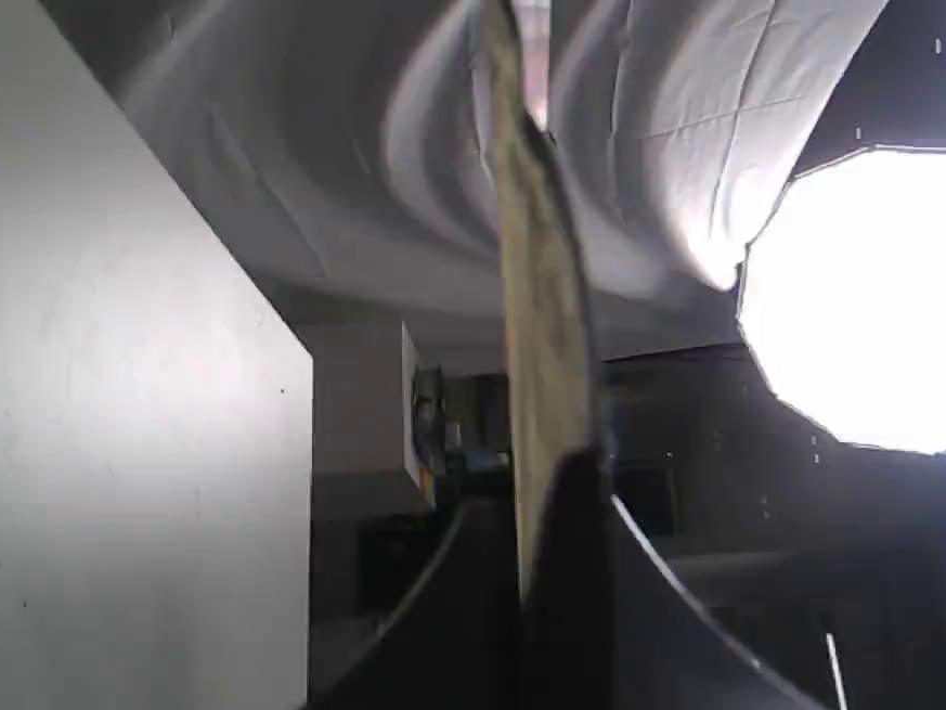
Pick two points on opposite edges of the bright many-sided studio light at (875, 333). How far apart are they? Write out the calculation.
True size ≈ 84.0 cm
Opposite edges: (875, 149), (875, 446)
Size in pixels = 446 - 149 = 297 px
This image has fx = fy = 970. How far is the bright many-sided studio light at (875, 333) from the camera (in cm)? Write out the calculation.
Distance = focal length * true size / size in pixels = 970 * 84.0 / 297 = 274.3 cm
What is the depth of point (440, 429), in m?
2.74
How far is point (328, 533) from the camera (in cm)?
364.8
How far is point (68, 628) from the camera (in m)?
0.44
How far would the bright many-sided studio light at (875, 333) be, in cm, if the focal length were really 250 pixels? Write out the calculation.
Distance = focal length * true size / size in pixels = 250 * 84.0 / 297 = 70.7 cm
